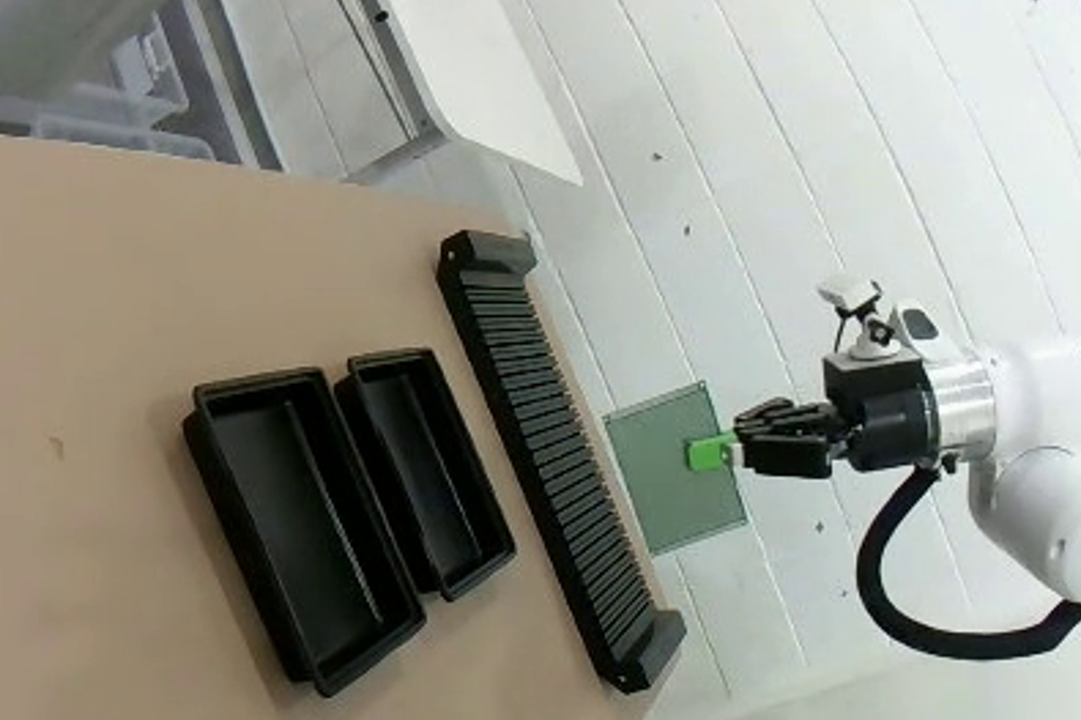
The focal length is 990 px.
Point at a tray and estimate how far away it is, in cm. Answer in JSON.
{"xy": [266, 436], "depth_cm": 62.1}
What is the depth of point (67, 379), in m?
0.48
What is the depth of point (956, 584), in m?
1.94
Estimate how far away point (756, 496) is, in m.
2.10
